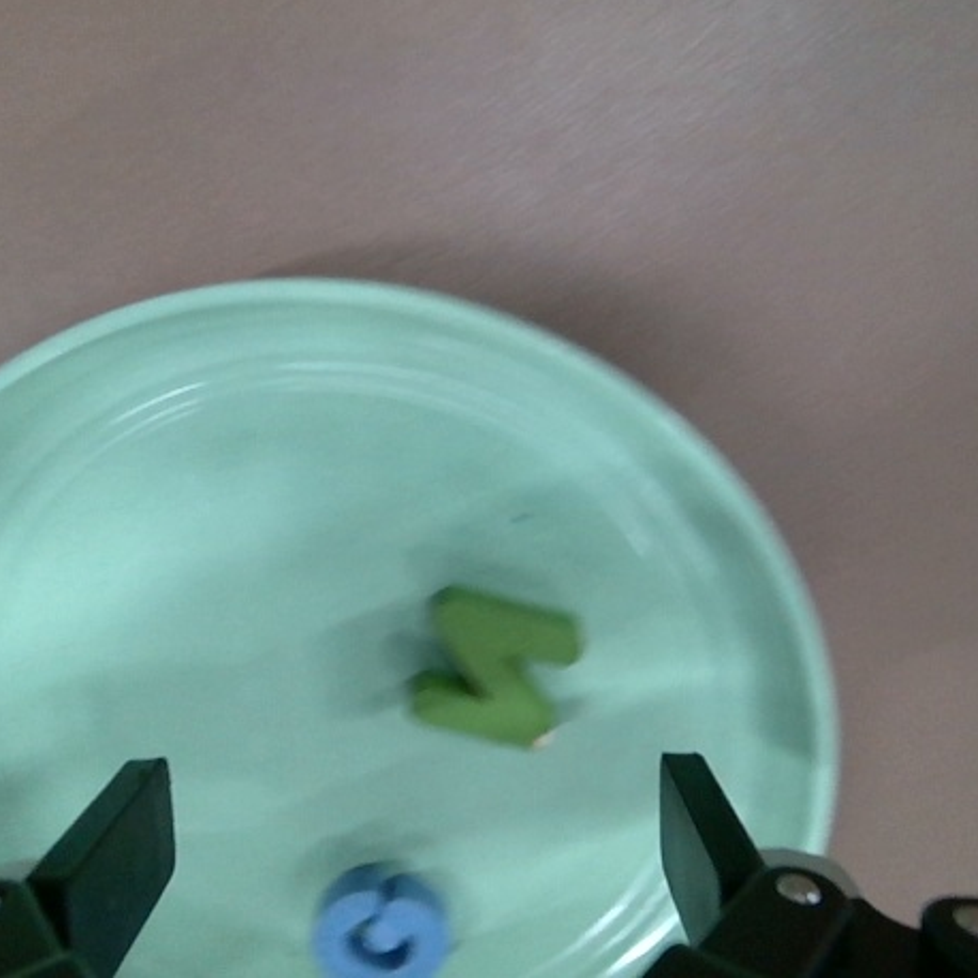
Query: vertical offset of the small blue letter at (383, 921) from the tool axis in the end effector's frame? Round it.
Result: Down: 2 inches.
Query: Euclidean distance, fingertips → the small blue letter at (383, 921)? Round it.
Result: 2 inches.
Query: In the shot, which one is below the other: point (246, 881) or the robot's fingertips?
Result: Point (246, 881).
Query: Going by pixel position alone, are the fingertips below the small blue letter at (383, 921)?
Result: No.
